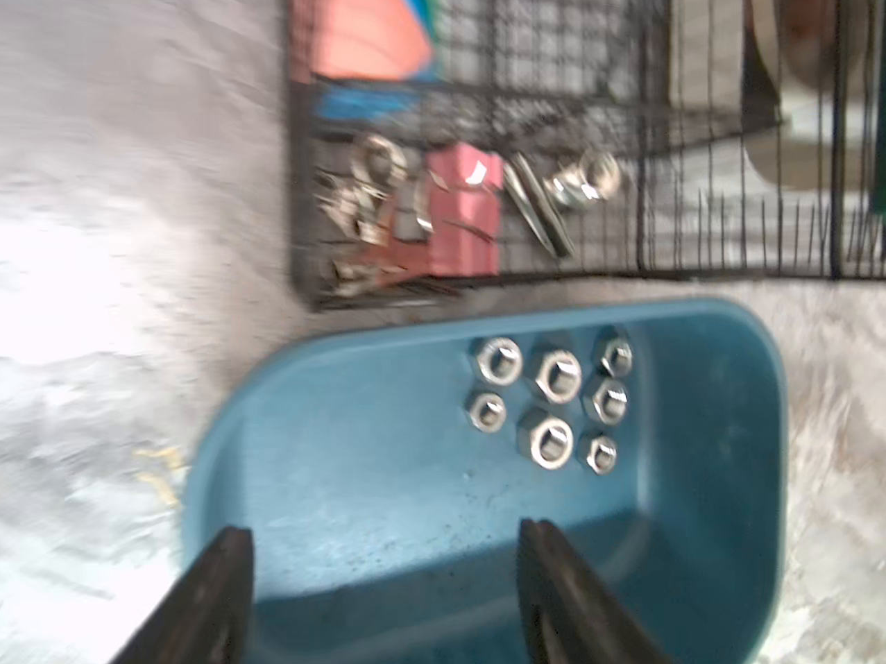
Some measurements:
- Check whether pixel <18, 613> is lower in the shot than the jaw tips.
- Yes.
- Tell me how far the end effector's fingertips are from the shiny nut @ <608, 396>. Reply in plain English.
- It's 19.0 cm.
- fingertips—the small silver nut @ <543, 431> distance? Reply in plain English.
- It measures 15.0 cm.
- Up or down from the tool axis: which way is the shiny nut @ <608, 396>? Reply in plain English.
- In the tool frame, the vertical direction toward the shiny nut @ <608, 396> is down.
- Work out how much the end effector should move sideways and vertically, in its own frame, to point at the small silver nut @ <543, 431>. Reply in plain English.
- Move the gripper 7.6 cm to the right and 7.6 cm down.
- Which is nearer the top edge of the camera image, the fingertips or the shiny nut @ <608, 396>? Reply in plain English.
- The shiny nut @ <608, 396> is nearer the top of the camera image than the fingertips.
